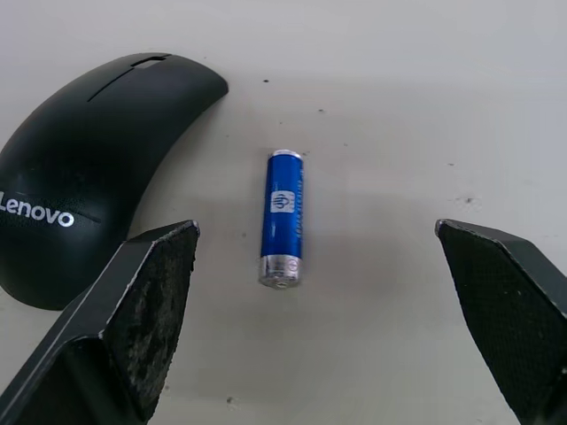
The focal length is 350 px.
The camera sees the mouse cover near (84, 168) at a depth of 11.1 centimeters.
Seen from the camera, the battery near (283, 218) lies at a depth of 12.1 centimeters.
Judging by eye, the surface at (166, 354) is 7.3 centimeters from the camera.
In this image, the depth of the surface at (233, 73) is roughly 15.8 centimeters.
Looking through the camera, the surface at (43, 105) is about 12.7 centimeters away.
From the surface at (541, 260) to the surface at (166, 354) it is 7.8 centimeters.
